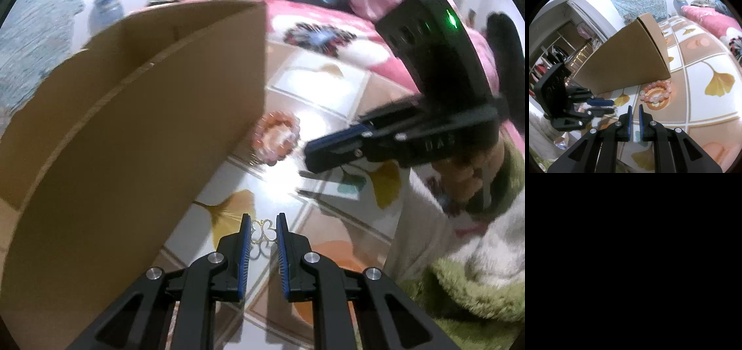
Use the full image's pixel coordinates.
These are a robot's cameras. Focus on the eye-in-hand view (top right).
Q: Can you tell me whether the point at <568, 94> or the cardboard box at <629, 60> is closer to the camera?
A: the cardboard box at <629, 60>
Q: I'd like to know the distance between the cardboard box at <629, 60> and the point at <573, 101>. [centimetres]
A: about 16.2 cm
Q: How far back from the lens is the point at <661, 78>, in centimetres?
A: about 14.2 cm
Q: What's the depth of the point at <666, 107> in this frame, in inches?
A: about 4.3 in
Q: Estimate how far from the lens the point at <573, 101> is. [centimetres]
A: about 15.6 cm
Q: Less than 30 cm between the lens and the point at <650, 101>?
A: yes
